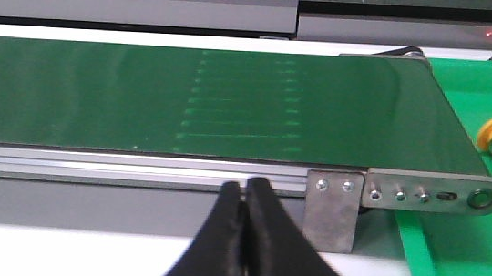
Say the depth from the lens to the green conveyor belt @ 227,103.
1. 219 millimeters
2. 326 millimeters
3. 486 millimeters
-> 2
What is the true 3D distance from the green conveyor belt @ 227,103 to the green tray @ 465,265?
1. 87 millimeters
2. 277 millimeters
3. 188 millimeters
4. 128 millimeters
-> 3
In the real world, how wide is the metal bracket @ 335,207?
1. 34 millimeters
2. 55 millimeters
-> 1
